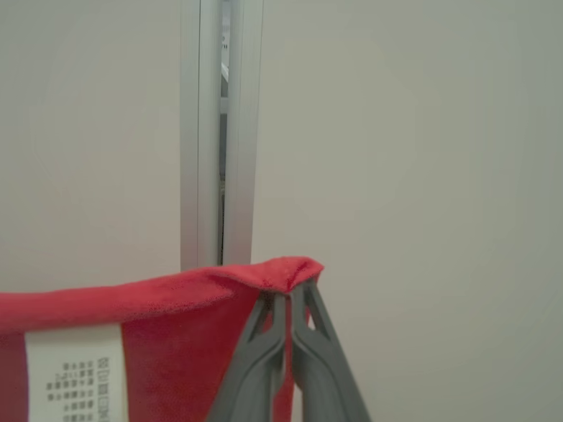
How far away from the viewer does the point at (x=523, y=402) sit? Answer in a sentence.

Relative to the camera, the point at (x=523, y=402) sits at a depth of 32.5 cm.

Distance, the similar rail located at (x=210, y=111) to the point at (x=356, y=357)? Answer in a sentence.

In the real scene, the similar rail located at (x=210, y=111) and the point at (x=356, y=357) are separated by 28.5 cm, point to point.

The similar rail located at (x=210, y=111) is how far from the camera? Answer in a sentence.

From the lens, the similar rail located at (x=210, y=111) is about 34.7 cm away.

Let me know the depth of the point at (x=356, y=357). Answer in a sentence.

From the lens, the point at (x=356, y=357) is about 35.7 cm away.

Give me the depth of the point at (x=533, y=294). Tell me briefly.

The point at (x=533, y=294) sits 31.9 cm from the camera.

